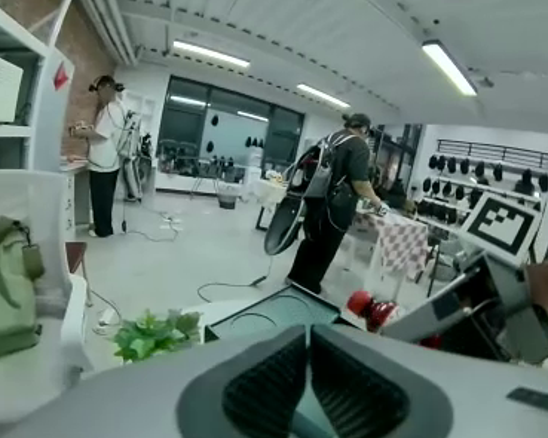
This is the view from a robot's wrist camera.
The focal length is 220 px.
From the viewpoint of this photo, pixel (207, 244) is 2.45 m away.
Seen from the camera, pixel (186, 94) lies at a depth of 4.03 m.
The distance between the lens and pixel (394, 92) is 3.39 m.
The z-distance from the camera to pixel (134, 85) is 3.44 m.
